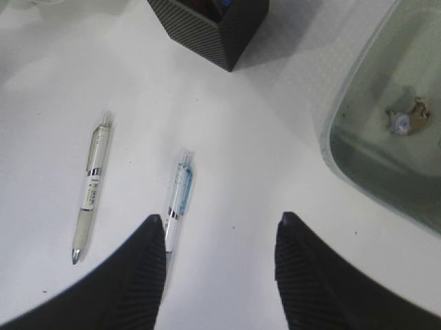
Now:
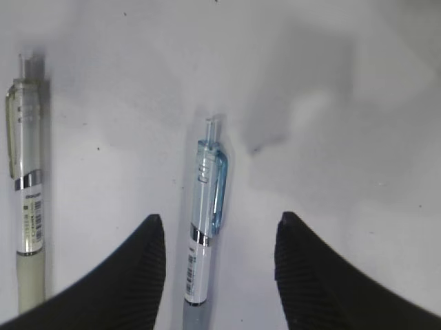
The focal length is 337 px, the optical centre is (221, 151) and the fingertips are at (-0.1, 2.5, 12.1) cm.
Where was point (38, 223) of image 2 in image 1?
[94, 195]
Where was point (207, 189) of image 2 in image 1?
[180, 187]
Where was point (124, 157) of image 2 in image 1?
[141, 168]
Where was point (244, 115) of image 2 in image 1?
[204, 152]
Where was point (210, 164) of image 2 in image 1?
[182, 175]
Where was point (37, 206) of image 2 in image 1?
[95, 186]
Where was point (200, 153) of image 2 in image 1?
[178, 169]
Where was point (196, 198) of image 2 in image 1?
[173, 192]
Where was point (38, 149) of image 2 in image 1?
[102, 158]
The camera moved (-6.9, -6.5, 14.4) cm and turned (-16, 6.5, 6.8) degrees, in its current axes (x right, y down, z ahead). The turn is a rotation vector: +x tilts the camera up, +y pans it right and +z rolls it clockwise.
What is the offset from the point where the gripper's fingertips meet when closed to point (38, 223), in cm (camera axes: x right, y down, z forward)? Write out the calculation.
Same point in image 1: (94, 195)
Lens distortion: small
With the camera's turn undone = (94, 195) rotated by (16, -6.5, -6.8) degrees = (49, 118)
Disparity in y = 118 - 223 = -105 px
Pixels from centre = 118 - 151 = -33 px
Depth = (focal length · move down - pixels from centre · move ahead) / disparity = (337 · (-6.5) - (-33) · 14.4) / (-105) = (-2190.5 - (-475.2)) / (-105) = -1715.3 / (-105) = 16.3 cm
Right of the camera = (x - centre x) · depth / focal length = (38 - 221) · 16.3 / 337 = -8.9 cm
Down from the camera = (y - centre y) · depth / focal length = (223 - 151) · 16.3 / 337 = 3.5 cm
Offset = (right, down, depth) - fingertips = (-8.9, 3.5, 16.3) - (-0.1, 2.5, 12.1) = (-8.8, 1.0, 4.2) cm
Between the fingers? no
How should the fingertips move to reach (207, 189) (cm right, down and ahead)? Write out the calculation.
Same point in image 1: (180, 187)
Lens distortion: small
With the camera's turn undone = (180, 187) rotated by (16, -6.5, -6.8) degrees = (139, 99)
Disparity in y = 99 - 189 = -90 px
Pixels from centre = 99 - 151 = -52 px
Depth = (focal length · move down - pixels from centre · move ahead) / disparity = (337 · (-6.5) - (-52) · 14.4) / (-90) = (-2190.5 - (-748.8)) / (-90) = -1441.7 / (-90) = 16.0 cm
Right of the camera = (x - centre x) · depth / focal length = (207 - 221) · 16.0 / 337 = -0.7 cm
Down from the camera = (y - centre y) · depth / focal length = (189 - 151) · 16.0 / 337 = 1.8 cm
Offset = (right, down, depth) - fingertips = (-0.7, 1.8, 16.0) - (-0.1, 2.5, 12.1) = (-0.6, -0.7, 3.9) cm
Between the fingers? no
